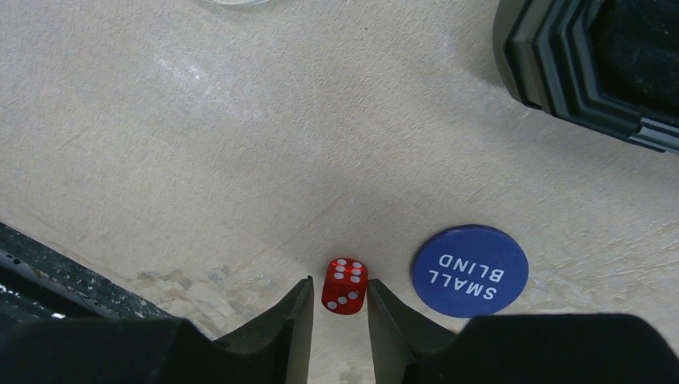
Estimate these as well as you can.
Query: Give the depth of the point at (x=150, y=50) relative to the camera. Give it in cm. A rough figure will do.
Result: 13 cm
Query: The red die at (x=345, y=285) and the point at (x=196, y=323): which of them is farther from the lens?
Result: the point at (x=196, y=323)
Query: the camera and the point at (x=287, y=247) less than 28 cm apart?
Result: yep
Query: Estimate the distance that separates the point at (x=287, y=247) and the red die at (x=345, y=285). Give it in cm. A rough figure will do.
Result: 3 cm
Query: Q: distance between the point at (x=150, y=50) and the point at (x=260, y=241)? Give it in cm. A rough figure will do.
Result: 9 cm
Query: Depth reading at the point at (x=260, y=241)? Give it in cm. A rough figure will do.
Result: 16 cm
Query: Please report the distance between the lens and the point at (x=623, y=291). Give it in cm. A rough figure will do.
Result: 15 cm
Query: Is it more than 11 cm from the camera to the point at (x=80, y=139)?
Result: yep
